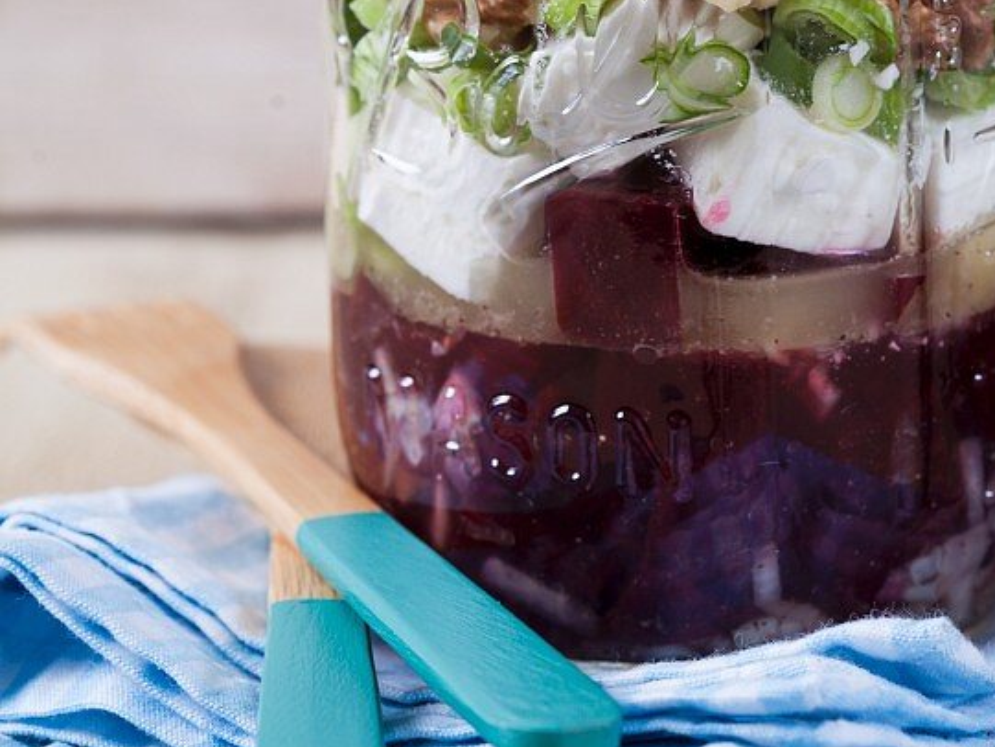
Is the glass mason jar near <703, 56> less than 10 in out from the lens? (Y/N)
N
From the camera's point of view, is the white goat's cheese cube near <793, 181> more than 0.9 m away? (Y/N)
N
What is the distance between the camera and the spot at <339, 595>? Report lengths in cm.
Its depth is about 41.8 cm.
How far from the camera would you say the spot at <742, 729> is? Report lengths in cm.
Roughly 39.4 cm.
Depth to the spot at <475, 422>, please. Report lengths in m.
I'd say 0.421 m.
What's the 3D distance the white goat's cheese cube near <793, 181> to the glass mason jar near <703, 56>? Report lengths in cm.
Straight line: 1.7 cm.
